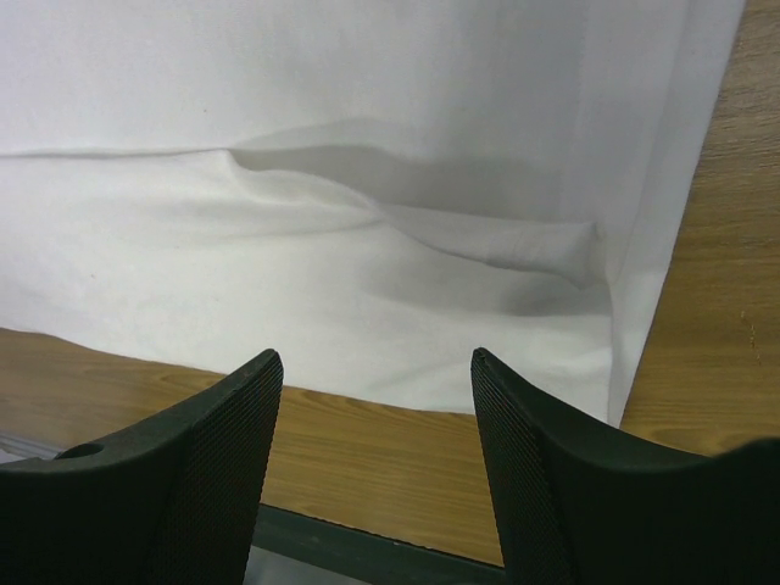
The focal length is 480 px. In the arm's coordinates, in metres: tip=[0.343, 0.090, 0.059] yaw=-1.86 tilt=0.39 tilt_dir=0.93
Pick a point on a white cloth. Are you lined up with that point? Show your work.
White cloth: at (296, 127)
Where the gripper would land: (419, 272)
Error right in the image: about -0.043 m
Error up in the image: about 0.051 m
Image right, in the arm's axes = (cos(yaw), sin(yaw)) = (cos(-1.86), sin(-1.86)) = (-0.285, -0.958)
Image up, in the arm's axes = (-sin(yaw), cos(yaw)) = (0.958, -0.285)
Move = error right * image right + error up * image up = -0.043 * (-0.285, -0.958) + 0.051 * (0.958, -0.285) = (0.061, 0.027) m
New position = tip + move = (0.343, 0.090) + (0.061, 0.027) = (0.404, 0.117) m
Distance to move = sqrt(0.061^2 + 0.027^2) = 0.067 m
Lined up (within 0.02 m)? 0.067 >= 0.02, so no
